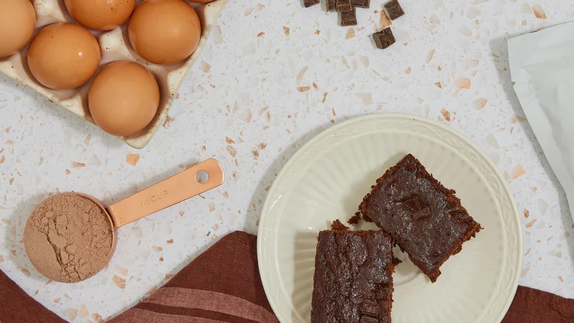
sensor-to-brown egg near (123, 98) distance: 448 mm.
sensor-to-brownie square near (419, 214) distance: 469 mm.
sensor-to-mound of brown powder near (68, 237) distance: 481 mm.
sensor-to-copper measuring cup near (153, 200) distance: 487 mm.
